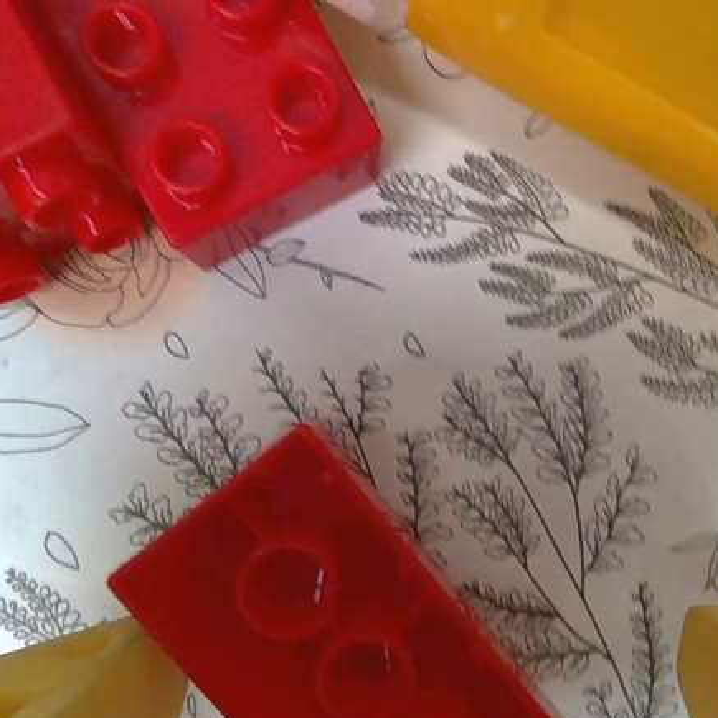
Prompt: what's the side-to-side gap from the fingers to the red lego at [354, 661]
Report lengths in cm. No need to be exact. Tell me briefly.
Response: Best guess: 1 cm left.

